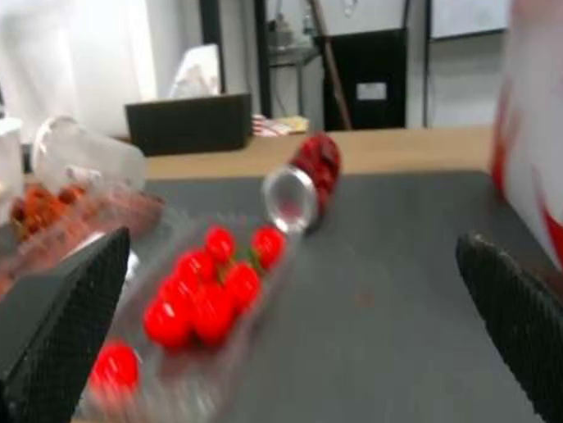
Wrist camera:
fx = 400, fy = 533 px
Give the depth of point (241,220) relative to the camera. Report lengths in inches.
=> roughly 14.7 in
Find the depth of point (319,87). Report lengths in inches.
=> roughly 103.5 in
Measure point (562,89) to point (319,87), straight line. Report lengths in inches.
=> roughly 95.0 in
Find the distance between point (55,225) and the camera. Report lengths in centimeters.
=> roughly 34.1 cm
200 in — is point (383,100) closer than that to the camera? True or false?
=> true
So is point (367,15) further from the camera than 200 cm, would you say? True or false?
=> true
